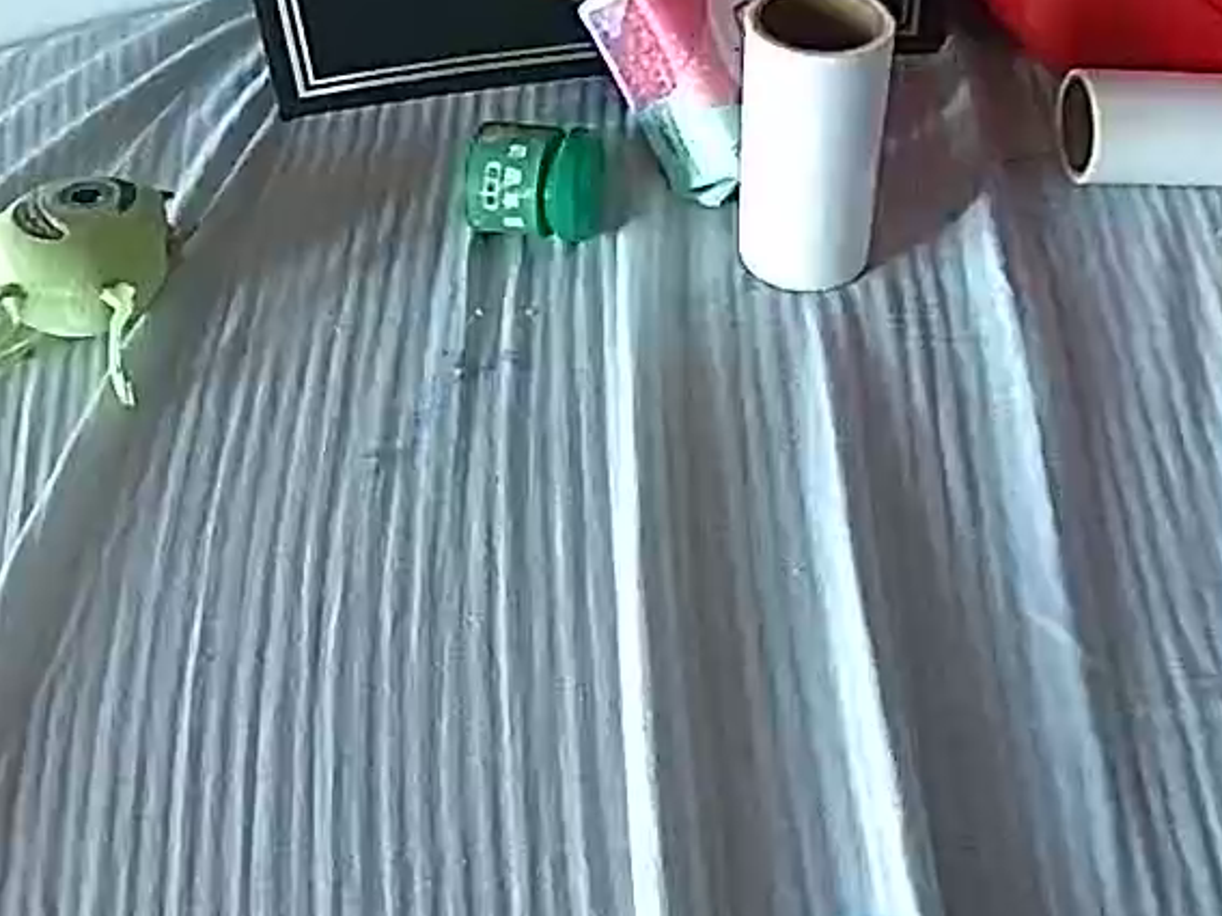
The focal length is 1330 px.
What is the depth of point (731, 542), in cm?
39.3
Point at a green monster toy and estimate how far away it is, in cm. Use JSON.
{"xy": [74, 261], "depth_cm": 39.5}
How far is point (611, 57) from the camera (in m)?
0.45
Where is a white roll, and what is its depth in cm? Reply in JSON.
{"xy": [815, 48], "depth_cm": 40.1}
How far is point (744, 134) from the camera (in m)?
0.41
